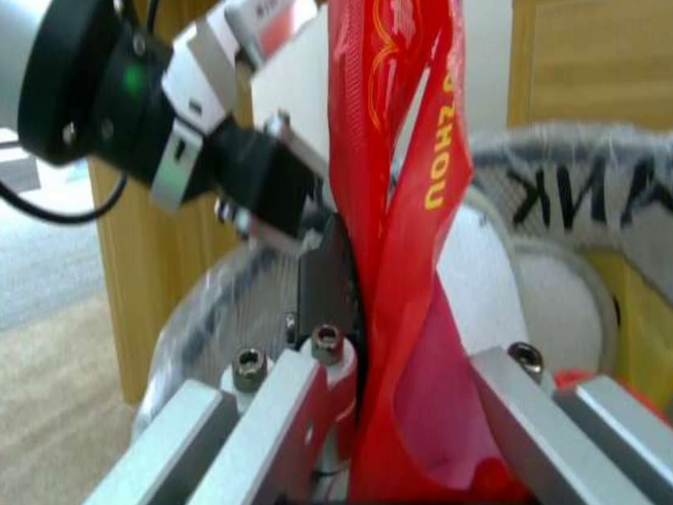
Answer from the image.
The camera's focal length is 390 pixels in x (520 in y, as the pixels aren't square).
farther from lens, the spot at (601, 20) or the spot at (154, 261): the spot at (154, 261)
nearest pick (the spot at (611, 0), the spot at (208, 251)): the spot at (611, 0)
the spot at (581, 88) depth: 272 millimetres
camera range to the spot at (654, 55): 249 millimetres
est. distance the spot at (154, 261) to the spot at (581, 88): 756 millimetres
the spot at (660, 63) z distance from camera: 248 millimetres
